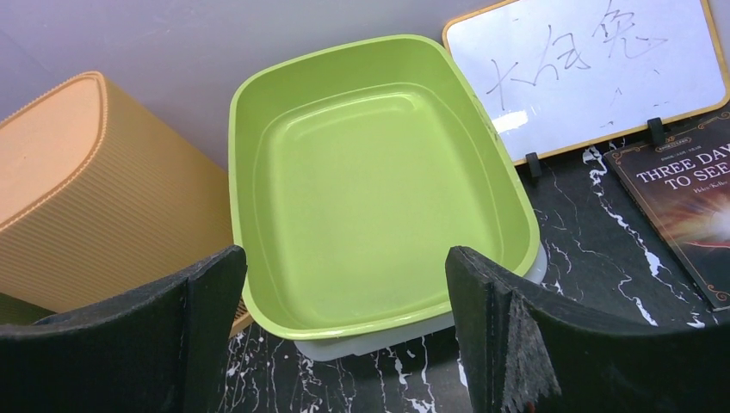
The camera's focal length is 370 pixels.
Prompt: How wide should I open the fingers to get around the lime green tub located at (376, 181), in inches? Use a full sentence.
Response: The breadth of the lime green tub located at (376, 181) is about 11.1 inches.

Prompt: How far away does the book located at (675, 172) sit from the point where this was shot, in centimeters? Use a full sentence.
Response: Seen from the camera, the book located at (675, 172) lies at a depth of 43.5 centimeters.

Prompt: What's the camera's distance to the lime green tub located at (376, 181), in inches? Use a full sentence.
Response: The lime green tub located at (376, 181) appears at a camera distance of 18.6 inches.

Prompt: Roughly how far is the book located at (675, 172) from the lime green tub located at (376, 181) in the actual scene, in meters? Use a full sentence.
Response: The book located at (675, 172) and the lime green tub located at (376, 181) sit about 0.353 meters from each other.

